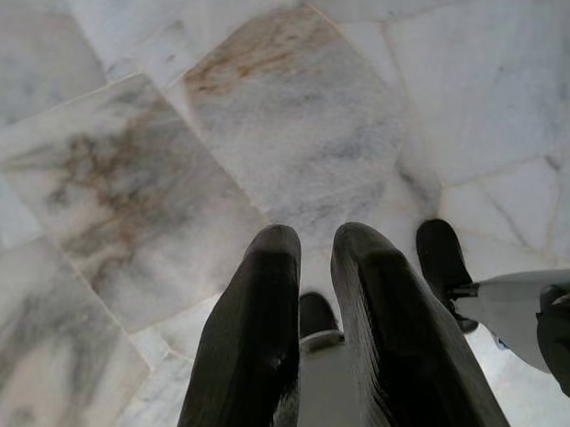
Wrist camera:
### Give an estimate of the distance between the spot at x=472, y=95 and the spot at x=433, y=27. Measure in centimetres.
roughly 14.7 centimetres

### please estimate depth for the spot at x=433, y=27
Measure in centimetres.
roughly 68.0 centimetres

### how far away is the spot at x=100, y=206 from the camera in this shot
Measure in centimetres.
roughly 68.0 centimetres

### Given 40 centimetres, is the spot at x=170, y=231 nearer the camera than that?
no

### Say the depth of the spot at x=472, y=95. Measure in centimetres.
roughly 67.2 centimetres

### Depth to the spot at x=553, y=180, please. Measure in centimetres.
roughly 66.3 centimetres

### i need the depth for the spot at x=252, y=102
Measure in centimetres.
roughly 68.0 centimetres

